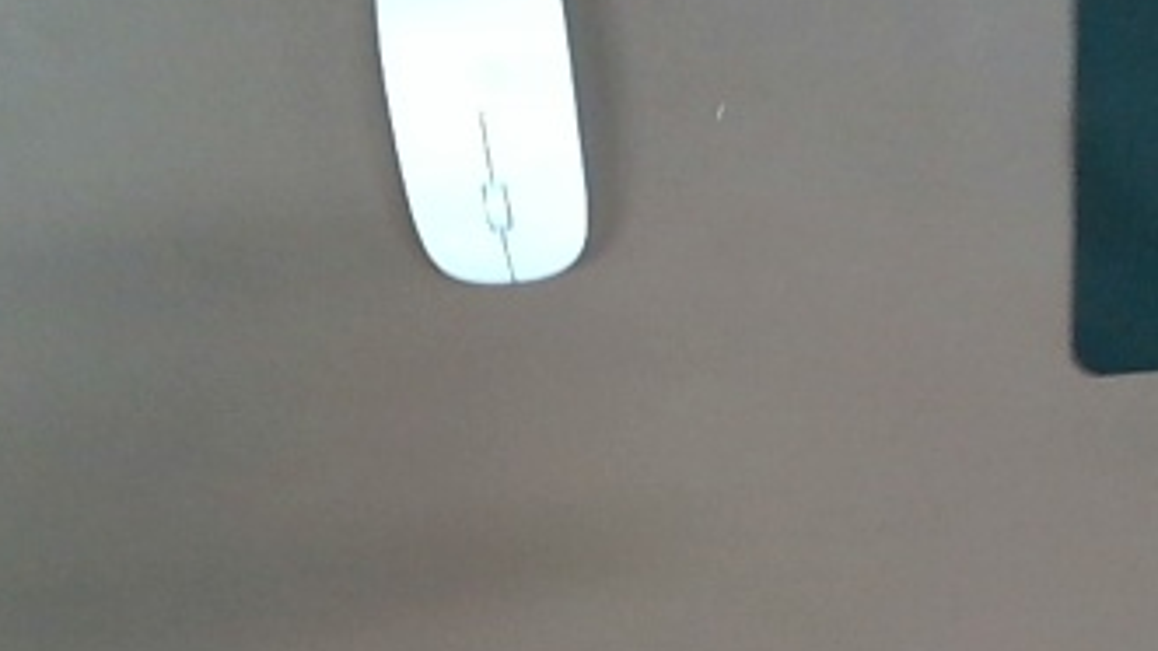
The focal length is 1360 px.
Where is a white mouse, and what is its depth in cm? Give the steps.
Pixel: (474, 57)
Endpoints: (390, 108), (570, 85)
Size in the image = sqrt((570 - 390)**2 + (108 - 85)**2) = 181 px
Physical size ~ 5.8 cm
Distance from the camera = focal length * physical size / size in the image = 1360 * 5.8 / 181 = 43.6 cm
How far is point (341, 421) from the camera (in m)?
0.478
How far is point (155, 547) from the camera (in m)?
0.495
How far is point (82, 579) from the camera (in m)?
0.499
